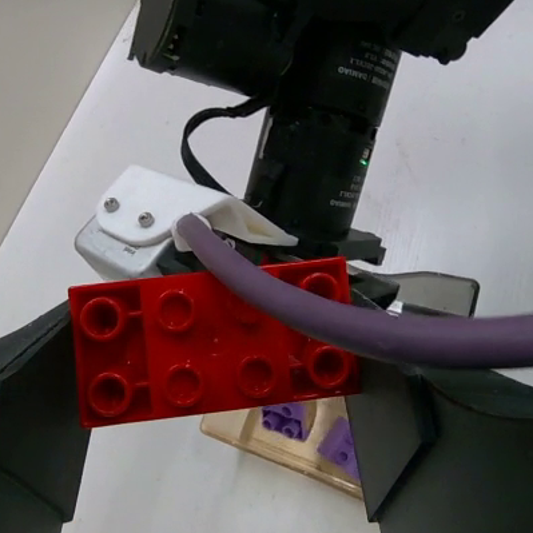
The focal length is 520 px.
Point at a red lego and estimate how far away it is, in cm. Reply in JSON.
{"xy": [170, 347], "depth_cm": 11.5}
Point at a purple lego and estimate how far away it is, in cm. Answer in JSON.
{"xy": [335, 448], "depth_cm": 38.2}
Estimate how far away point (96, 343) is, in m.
0.12
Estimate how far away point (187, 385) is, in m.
0.12
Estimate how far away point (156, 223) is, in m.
0.19
